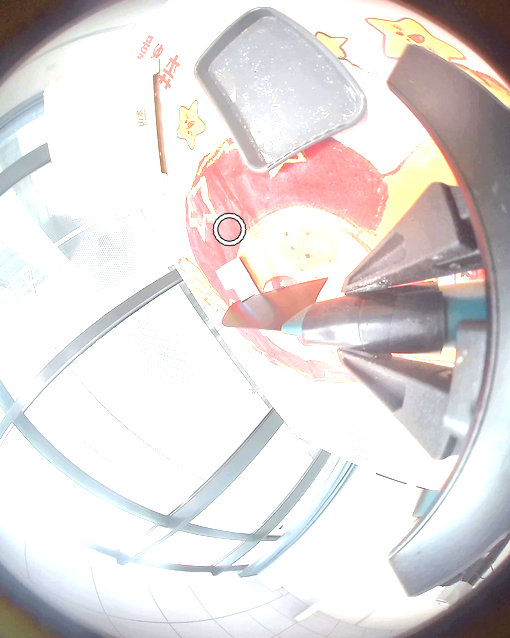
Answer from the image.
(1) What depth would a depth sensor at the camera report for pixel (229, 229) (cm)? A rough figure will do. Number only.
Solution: 20
